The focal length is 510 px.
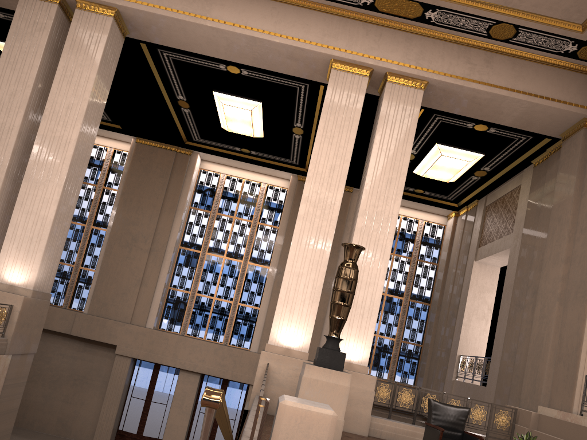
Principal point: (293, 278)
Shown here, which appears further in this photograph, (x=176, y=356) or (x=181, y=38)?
(x=176, y=356)

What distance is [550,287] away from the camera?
913 centimetres

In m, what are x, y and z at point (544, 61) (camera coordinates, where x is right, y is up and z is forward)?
(4.57, 3.94, 9.18)

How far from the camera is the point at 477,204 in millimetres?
14496

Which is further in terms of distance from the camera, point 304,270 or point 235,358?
point 235,358

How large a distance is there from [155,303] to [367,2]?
1016 cm

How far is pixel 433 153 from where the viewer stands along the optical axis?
12.2 meters

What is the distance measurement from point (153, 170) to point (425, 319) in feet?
32.1

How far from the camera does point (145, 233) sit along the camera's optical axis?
608 inches

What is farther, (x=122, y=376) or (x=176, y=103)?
(x=122, y=376)

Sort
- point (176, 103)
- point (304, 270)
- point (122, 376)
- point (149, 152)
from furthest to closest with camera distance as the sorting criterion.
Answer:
point (149, 152) > point (122, 376) > point (176, 103) > point (304, 270)

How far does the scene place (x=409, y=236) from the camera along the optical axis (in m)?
16.4

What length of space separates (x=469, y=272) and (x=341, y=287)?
782cm

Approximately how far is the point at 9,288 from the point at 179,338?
6.65 metres

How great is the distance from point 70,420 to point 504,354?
1216 centimetres

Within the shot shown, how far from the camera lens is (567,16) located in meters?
8.20

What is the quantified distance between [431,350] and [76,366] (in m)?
10.7

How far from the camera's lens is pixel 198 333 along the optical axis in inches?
621

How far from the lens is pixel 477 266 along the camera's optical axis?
13.7 metres

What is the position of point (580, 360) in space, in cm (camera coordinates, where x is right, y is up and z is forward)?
(455, -131, 800)

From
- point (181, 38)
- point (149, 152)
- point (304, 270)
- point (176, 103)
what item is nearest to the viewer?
point (304, 270)

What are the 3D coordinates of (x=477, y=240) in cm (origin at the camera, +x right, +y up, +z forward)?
(505, 103, 1387)

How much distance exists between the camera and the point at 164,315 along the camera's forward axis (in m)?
15.8
